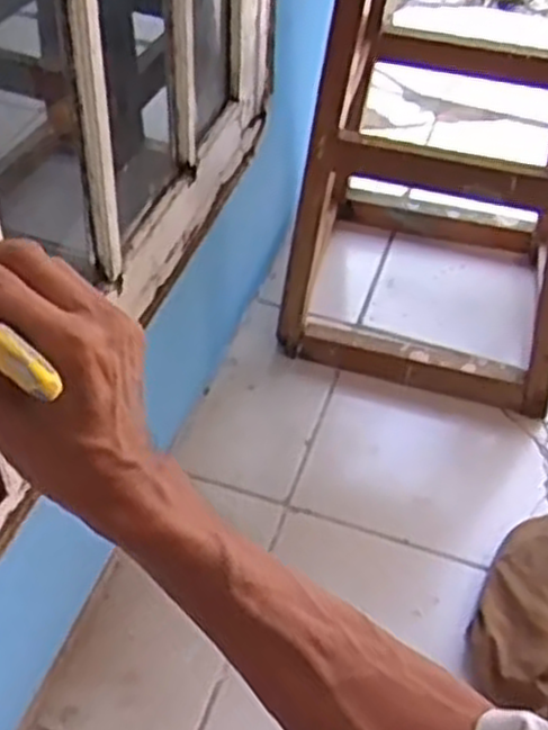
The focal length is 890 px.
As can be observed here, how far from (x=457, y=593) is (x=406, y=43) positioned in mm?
750

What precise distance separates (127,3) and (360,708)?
0.88 meters

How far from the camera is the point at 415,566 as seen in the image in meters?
1.02

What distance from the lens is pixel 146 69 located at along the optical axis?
3.534ft

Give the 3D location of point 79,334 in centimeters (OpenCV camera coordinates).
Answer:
(-8.2, -1.3, 37.7)

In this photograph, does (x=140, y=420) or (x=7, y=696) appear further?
(x=7, y=696)

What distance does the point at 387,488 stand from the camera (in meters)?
1.10

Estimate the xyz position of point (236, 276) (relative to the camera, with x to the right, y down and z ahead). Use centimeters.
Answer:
(-5.1, -12.4, 123.2)

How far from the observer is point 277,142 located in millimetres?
1245

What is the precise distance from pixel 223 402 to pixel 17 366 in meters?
0.84

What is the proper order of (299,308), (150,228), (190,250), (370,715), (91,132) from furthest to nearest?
(299,308)
(190,250)
(150,228)
(91,132)
(370,715)

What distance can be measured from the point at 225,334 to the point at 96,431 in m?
0.84

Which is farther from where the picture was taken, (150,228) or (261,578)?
(150,228)

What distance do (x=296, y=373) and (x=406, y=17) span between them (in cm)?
119.0

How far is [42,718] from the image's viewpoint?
908mm

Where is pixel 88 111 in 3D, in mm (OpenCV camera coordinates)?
(-146, -199, 687)

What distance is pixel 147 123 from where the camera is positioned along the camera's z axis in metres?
1.12

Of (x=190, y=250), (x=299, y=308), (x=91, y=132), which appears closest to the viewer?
(x=91, y=132)

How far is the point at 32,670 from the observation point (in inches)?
36.45

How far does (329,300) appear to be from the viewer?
5.208ft

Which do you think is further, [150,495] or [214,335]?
[214,335]

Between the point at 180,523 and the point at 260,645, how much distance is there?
2.52 inches

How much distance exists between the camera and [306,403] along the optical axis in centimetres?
119.5
